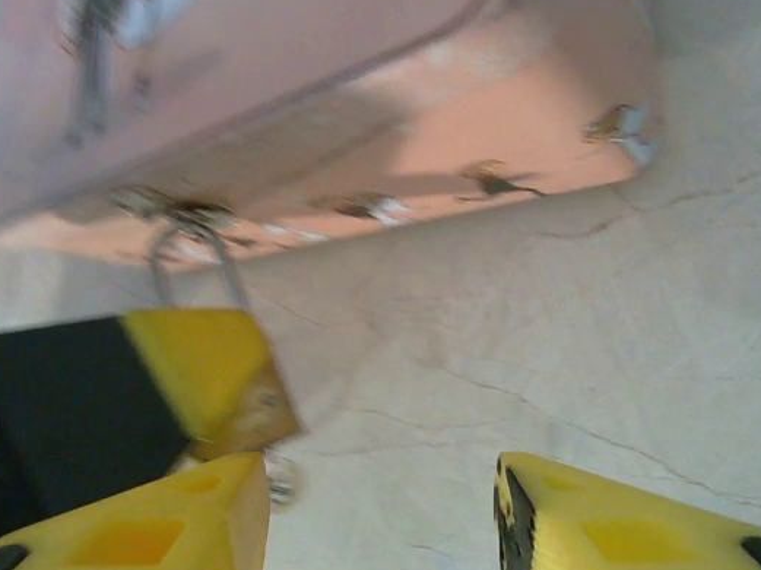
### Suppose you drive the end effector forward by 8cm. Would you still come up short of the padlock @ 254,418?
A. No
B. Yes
A. No

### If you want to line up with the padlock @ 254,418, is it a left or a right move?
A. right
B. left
B. left

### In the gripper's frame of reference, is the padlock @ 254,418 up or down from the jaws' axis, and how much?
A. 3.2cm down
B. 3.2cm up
A. 3.2cm down

